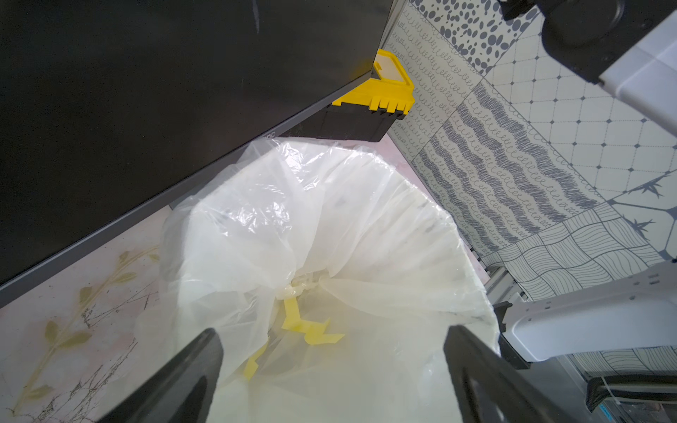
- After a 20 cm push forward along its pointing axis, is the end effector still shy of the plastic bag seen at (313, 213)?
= no
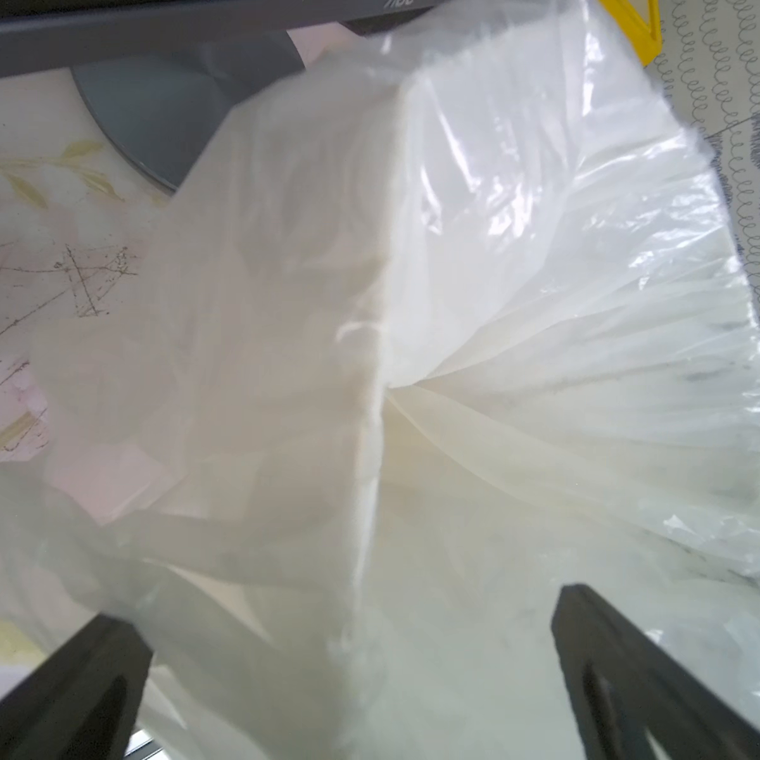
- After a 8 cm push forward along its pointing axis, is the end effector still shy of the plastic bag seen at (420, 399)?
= yes
